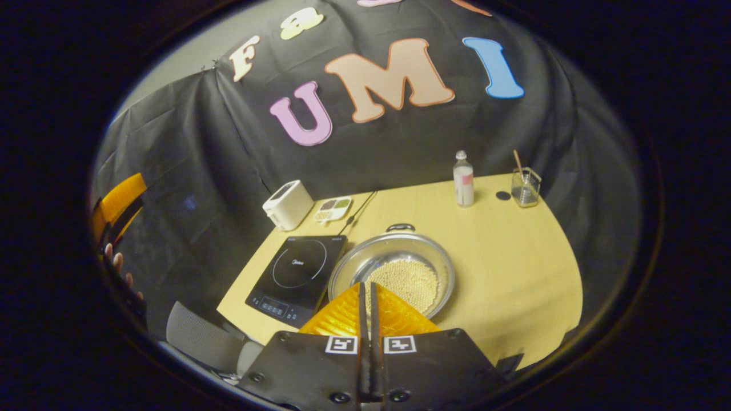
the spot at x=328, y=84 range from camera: 50.2 centimetres
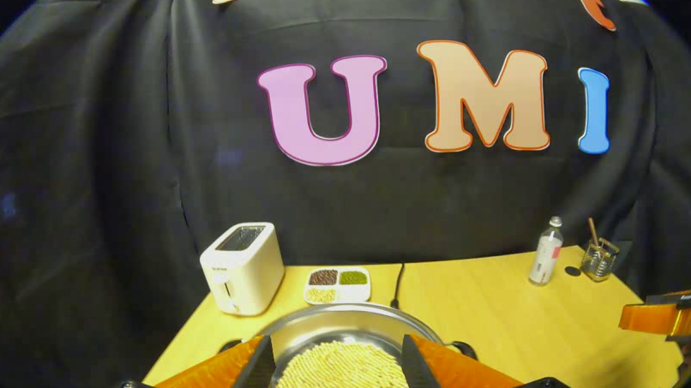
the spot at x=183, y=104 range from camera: 61.4 centimetres
